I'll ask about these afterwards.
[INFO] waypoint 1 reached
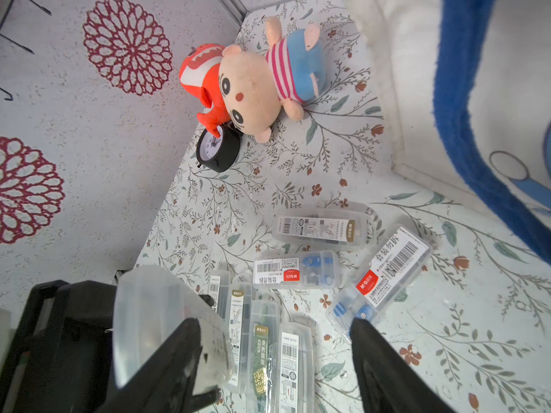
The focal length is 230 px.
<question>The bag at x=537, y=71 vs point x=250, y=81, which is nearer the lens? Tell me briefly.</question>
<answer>The bag at x=537, y=71 is nearer.</answer>
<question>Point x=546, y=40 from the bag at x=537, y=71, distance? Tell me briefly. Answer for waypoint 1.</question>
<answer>I get 0.014 metres.</answer>
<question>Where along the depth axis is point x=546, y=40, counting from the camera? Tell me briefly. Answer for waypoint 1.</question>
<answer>0.084 metres or so.</answer>
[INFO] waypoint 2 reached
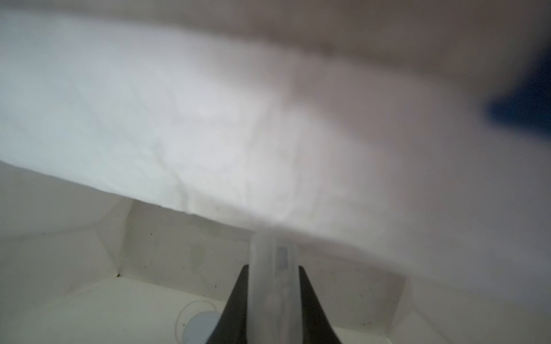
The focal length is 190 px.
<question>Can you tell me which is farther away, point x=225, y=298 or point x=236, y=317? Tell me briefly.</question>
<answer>Probably point x=225, y=298.</answer>
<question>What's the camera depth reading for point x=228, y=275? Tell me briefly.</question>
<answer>I'd say 0.208 metres.</answer>
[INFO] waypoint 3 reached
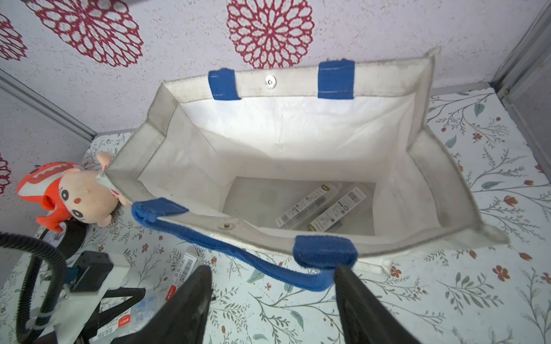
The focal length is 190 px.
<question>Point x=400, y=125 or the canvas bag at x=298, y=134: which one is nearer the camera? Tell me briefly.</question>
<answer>Pretty sure it's point x=400, y=125.</answer>
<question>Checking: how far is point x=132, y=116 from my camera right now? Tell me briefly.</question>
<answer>Somewhere near 0.628 metres.</answer>
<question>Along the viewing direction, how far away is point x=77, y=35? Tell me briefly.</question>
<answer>Its depth is about 0.424 metres.</answer>
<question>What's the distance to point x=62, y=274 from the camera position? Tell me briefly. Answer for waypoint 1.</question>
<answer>That's 0.559 metres.</answer>
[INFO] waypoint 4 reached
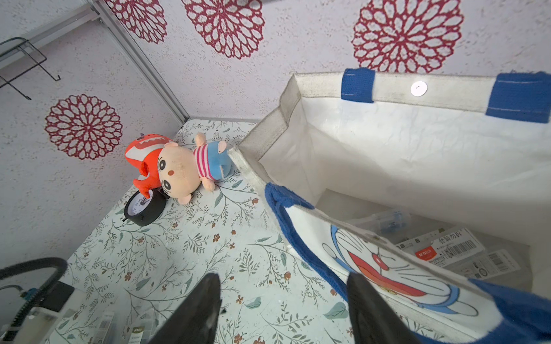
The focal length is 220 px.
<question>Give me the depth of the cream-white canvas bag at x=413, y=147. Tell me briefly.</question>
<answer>I'd say 0.242 metres.</answer>
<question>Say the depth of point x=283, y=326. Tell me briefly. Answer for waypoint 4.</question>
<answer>Close to 0.331 metres.</answer>
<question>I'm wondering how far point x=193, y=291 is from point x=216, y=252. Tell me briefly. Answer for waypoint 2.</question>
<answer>It's about 0.048 metres.</answer>
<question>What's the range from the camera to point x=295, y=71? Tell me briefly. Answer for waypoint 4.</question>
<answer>Its depth is about 0.514 metres.</answer>
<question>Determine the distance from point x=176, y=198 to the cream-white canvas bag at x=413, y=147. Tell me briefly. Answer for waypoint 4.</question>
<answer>Around 0.501 metres, point to point.</answer>
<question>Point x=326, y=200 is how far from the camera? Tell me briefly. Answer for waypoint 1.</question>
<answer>Point x=326, y=200 sits about 0.318 metres away.</answer>
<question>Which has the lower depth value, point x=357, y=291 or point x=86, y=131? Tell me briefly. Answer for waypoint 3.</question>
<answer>The closer one is point x=357, y=291.</answer>
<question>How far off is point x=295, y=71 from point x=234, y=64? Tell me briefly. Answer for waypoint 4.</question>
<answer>Roughly 0.172 metres.</answer>
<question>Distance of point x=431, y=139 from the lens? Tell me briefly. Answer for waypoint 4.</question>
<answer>About 0.227 metres from the camera.</answer>
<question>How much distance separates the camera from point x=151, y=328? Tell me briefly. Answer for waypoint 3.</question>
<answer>0.060 metres, roughly.</answer>
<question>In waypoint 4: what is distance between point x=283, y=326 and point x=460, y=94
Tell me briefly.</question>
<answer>I get 0.353 metres.</answer>
